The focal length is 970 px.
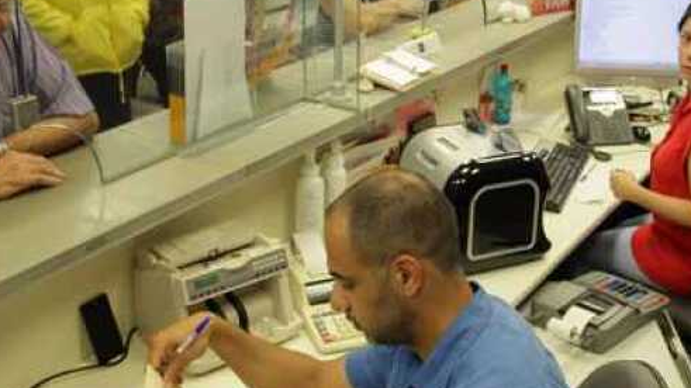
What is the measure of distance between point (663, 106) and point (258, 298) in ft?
6.85

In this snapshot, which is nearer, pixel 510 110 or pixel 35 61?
pixel 35 61

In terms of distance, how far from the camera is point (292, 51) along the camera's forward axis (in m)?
2.48

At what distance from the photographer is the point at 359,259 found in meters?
1.41

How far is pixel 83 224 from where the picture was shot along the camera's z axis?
1.76m

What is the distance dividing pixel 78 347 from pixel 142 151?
0.46 m

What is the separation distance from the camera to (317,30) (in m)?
2.58

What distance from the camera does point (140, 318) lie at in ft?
6.43

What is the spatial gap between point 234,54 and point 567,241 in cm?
97

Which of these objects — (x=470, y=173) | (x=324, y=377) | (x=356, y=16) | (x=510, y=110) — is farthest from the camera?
(x=510, y=110)

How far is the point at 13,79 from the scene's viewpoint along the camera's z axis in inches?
76.7

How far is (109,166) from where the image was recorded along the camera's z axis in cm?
201

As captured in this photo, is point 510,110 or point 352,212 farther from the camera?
point 510,110

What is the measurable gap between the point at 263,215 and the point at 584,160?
1172mm

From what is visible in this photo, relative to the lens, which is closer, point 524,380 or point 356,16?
point 524,380

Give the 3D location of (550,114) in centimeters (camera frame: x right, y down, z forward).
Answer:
(69, -27, 348)

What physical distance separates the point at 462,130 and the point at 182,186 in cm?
105

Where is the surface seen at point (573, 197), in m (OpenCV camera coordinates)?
(0.63, 0.01, 2.83)

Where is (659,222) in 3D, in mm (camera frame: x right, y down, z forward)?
(834, 79, 2758)

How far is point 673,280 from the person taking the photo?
2.70 metres

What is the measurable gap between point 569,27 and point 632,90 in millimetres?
319

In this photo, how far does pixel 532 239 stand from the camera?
2.39m

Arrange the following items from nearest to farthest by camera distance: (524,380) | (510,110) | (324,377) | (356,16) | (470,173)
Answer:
(524,380), (324,377), (470,173), (356,16), (510,110)
